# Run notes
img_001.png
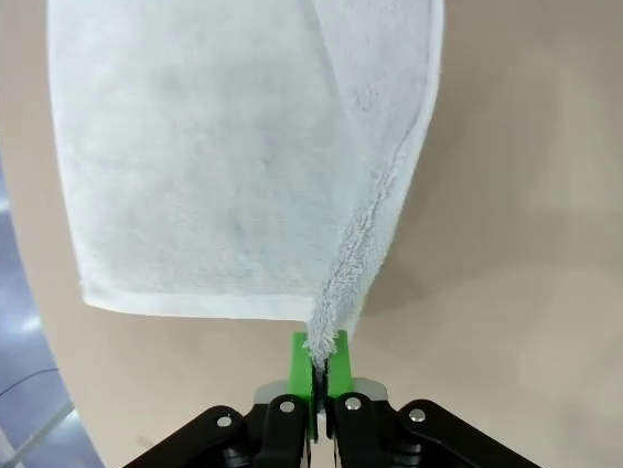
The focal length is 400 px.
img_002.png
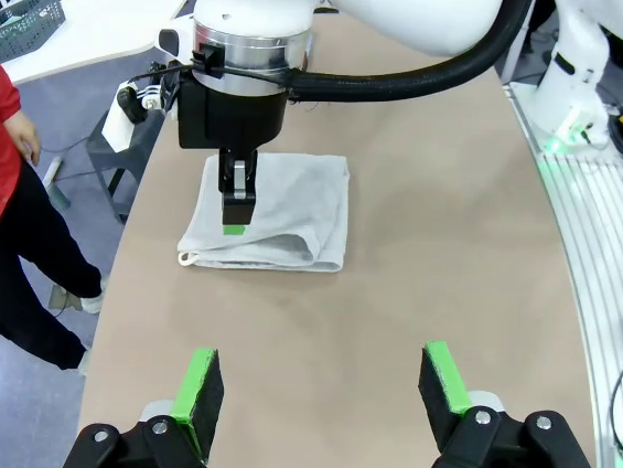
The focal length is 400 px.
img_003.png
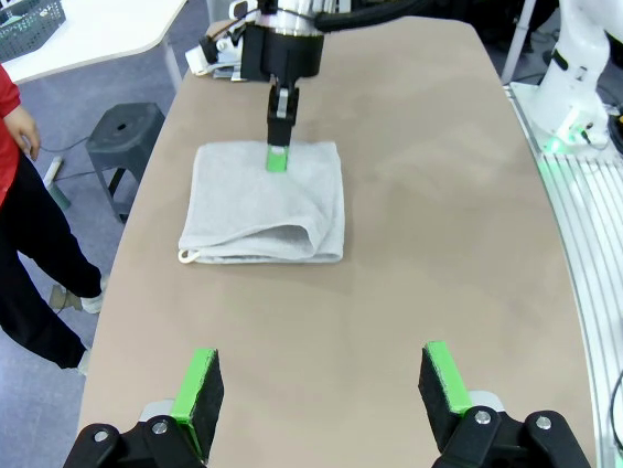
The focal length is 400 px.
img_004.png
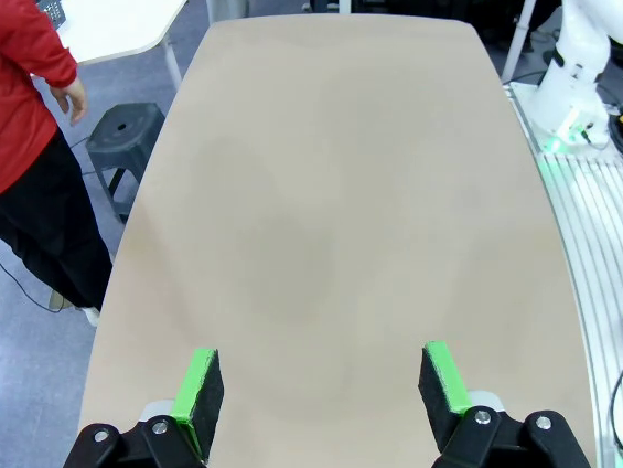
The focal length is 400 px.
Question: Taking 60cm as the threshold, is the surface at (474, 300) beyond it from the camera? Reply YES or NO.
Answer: NO

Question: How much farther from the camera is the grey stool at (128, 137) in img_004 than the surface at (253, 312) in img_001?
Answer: 101.1cm

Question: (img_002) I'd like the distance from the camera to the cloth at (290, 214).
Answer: 51.1cm

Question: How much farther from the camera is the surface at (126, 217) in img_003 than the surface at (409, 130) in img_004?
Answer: 104.3cm

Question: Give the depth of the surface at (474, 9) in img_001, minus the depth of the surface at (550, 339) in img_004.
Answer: -21.0cm

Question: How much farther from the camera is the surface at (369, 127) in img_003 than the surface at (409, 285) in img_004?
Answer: 14.3cm

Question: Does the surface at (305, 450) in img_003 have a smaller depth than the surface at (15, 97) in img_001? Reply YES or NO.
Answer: NO

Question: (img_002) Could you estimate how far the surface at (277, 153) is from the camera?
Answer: 56.6cm

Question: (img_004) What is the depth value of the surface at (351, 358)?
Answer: 40.7cm

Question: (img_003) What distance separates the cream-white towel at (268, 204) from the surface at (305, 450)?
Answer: 28.7cm

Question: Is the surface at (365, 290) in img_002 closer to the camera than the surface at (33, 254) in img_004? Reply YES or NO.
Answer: YES

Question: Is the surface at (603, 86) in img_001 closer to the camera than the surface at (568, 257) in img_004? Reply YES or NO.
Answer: YES

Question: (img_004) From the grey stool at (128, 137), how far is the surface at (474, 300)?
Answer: 126.4cm

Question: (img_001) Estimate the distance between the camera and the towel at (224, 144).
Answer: 24.5cm

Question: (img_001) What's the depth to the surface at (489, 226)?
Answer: 22.2cm

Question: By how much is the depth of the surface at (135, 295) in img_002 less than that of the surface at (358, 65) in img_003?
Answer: 22.6cm

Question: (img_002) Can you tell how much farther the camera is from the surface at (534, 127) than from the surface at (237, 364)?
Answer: 35.9cm

